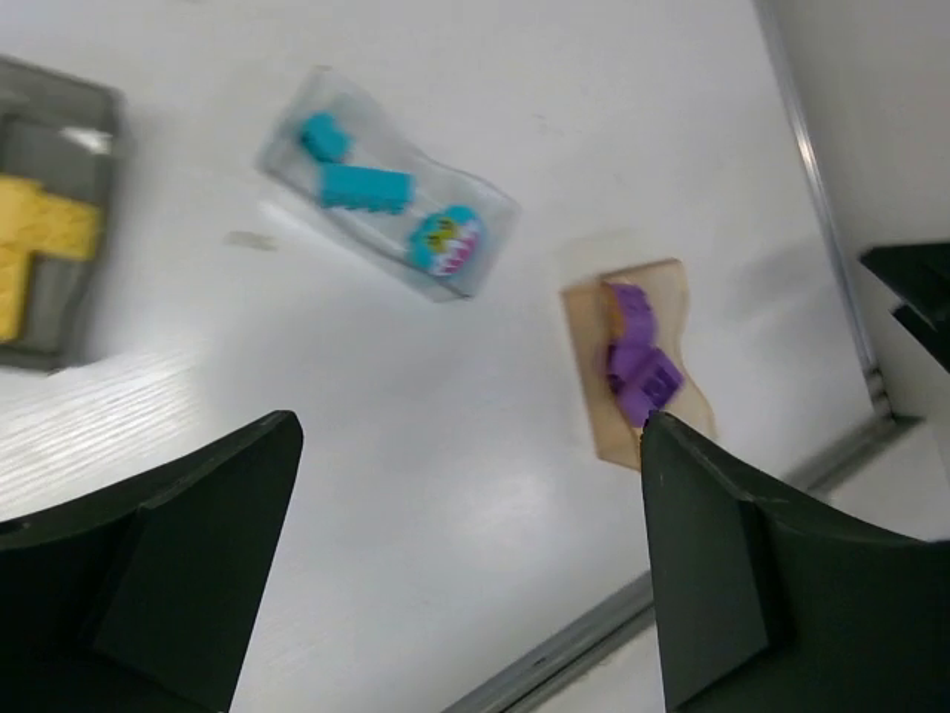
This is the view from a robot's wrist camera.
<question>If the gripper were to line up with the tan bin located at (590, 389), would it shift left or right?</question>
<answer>right</answer>
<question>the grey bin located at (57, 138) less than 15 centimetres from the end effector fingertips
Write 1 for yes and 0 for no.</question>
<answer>0</answer>
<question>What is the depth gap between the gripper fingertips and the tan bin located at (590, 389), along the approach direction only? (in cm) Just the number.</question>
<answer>22.2</answer>
